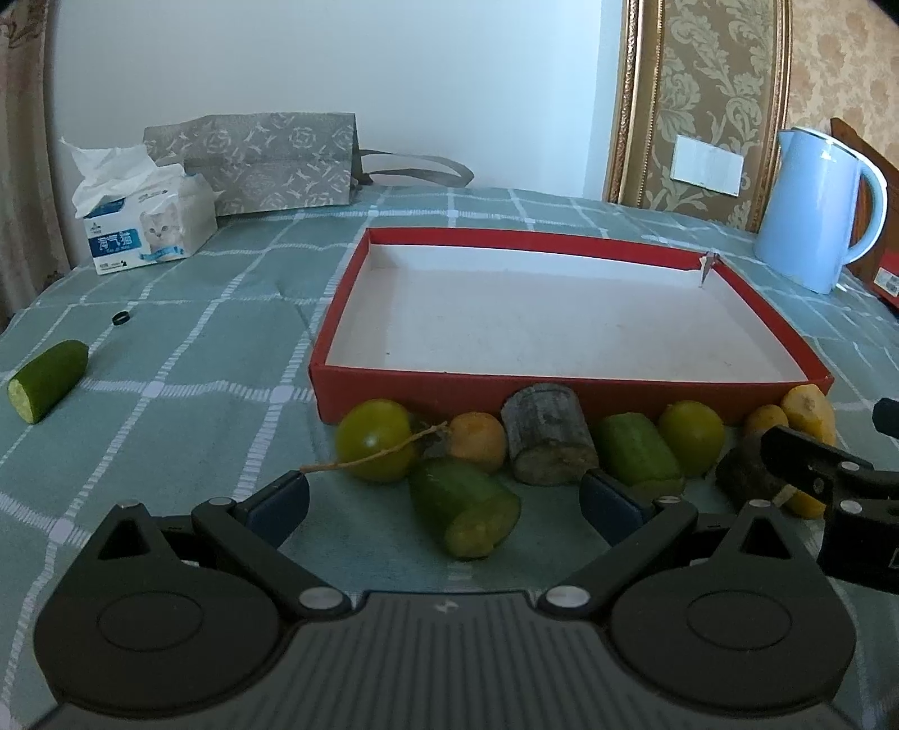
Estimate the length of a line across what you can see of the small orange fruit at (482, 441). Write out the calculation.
True size ~ 2.2 cm
Opposite edges: (449, 441), (505, 442)
Size in the image = sqrt((505 - 449)**2 + (442 - 441)**2) = 56 px
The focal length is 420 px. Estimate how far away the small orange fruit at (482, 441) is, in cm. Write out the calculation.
Depth = focal length * true size / size in the image = 420 * 2.2 / 56 = 16.5 cm
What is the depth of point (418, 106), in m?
0.648
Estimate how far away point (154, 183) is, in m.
0.314
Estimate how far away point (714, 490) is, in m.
0.163
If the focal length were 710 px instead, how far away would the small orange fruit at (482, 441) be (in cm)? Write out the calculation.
Depth = focal length * true size / size in the image = 710 * 2.2 / 56 = 27.9 cm
